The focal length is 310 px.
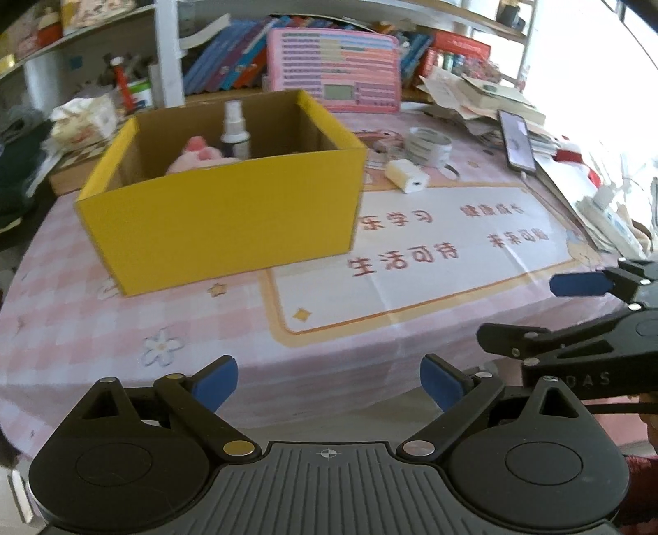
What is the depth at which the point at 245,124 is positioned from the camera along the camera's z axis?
366 mm

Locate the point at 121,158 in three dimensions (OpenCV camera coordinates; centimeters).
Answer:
(-22.7, -13.5, 25.5)

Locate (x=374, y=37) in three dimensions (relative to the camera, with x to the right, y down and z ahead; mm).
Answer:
(108, -595, 559)

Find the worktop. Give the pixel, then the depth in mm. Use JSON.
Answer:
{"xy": [123, 321], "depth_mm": 240}

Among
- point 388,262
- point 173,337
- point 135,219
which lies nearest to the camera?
point 135,219

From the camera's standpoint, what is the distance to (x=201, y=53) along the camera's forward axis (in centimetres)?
52.8

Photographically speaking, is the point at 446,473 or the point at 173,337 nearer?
the point at 446,473

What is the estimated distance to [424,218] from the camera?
0.376 metres

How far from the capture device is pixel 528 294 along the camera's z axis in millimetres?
305

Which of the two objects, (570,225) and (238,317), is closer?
(238,317)

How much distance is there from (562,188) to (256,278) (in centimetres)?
62.0

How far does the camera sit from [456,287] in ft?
0.990

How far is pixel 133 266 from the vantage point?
0.766ft

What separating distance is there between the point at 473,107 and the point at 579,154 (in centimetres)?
63.1

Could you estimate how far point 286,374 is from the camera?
0.244 m

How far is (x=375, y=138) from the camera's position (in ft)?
1.769

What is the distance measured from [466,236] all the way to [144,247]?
360 millimetres

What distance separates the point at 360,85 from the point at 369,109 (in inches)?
2.56
